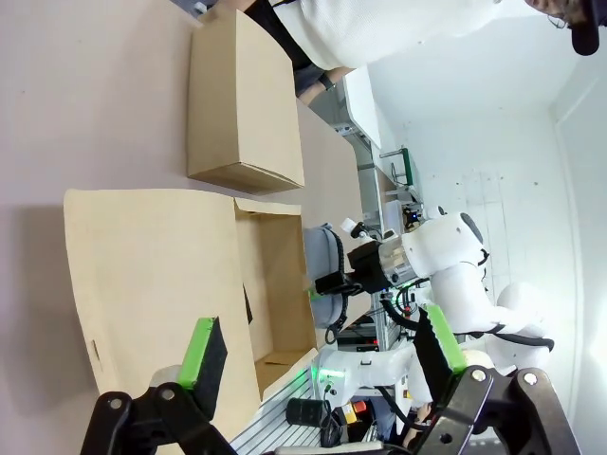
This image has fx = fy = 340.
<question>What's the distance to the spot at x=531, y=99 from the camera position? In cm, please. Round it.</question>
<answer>281 centimeters</answer>
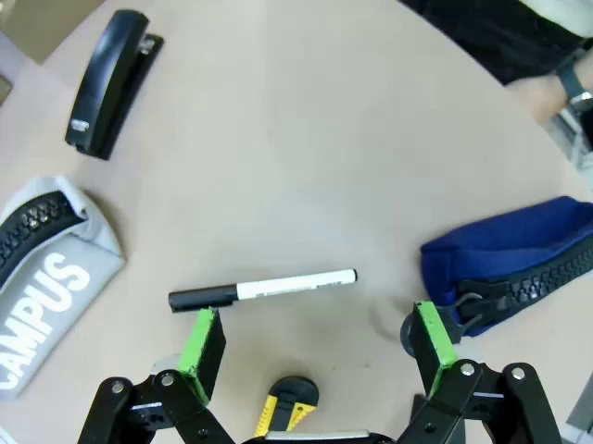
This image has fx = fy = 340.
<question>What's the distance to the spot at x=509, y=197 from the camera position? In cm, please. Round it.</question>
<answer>28 centimeters</answer>
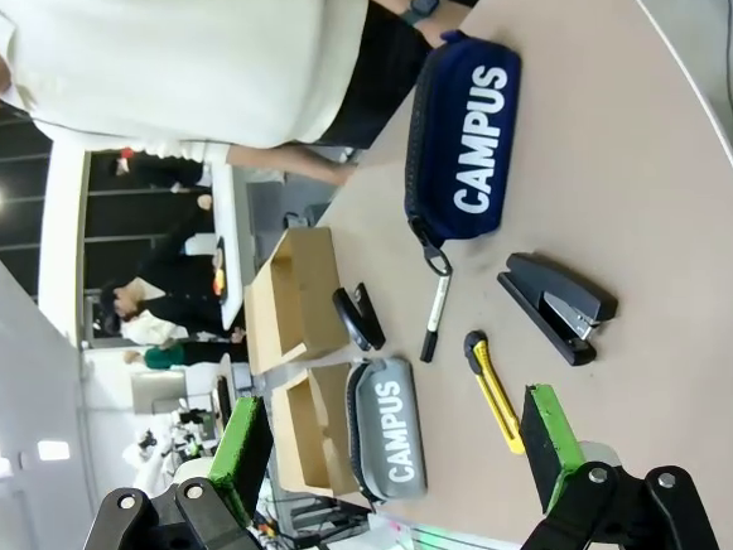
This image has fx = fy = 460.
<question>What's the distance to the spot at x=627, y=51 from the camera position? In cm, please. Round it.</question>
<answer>30 centimeters</answer>
